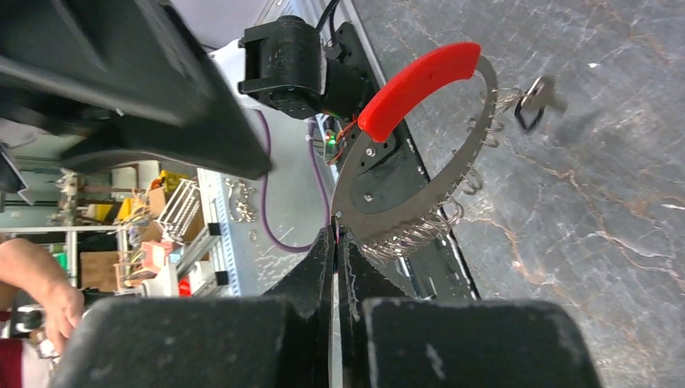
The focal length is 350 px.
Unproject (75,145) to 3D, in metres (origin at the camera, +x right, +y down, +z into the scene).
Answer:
(-0.138, -0.026, 0.180)

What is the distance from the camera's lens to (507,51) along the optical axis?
30.2cm

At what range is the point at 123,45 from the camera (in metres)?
0.103

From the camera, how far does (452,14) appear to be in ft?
1.128

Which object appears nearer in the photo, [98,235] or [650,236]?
[650,236]

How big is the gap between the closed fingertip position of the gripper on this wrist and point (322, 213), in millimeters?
336

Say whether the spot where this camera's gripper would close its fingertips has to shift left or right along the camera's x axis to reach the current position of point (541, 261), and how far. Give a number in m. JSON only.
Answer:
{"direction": "right", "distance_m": 0.161}

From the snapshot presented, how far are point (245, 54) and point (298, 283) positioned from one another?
0.310 m

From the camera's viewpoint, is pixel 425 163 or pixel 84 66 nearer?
pixel 84 66

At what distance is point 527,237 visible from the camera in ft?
0.933

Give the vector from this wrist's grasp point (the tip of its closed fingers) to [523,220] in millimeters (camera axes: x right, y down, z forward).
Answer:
(152, 4, 137)

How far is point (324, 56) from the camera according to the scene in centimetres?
36.1

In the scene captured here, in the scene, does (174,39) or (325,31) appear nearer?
(174,39)

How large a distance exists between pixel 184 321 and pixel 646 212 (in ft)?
0.960

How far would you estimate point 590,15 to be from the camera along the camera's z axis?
0.256m

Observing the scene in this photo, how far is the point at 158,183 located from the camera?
2.986 metres

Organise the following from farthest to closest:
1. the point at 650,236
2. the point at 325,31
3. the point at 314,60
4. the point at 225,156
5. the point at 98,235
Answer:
the point at 98,235 → the point at 325,31 → the point at 314,60 → the point at 650,236 → the point at 225,156

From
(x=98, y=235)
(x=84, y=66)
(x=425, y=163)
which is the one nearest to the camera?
(x=84, y=66)

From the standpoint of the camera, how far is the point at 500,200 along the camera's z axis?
0.991 ft

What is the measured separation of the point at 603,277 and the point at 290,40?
0.320 meters

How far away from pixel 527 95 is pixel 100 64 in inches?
11.45

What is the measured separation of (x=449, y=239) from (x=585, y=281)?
11.4cm

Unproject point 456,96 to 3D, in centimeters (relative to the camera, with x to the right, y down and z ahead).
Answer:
(11.2, -9.6, 33.8)

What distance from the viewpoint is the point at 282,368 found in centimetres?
3.5

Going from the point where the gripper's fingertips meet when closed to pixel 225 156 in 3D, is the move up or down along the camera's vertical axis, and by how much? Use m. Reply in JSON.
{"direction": "up", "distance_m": 0.035}

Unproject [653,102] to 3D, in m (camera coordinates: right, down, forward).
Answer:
(0.206, -0.061, 0.228)

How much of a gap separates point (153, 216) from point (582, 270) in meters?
2.974
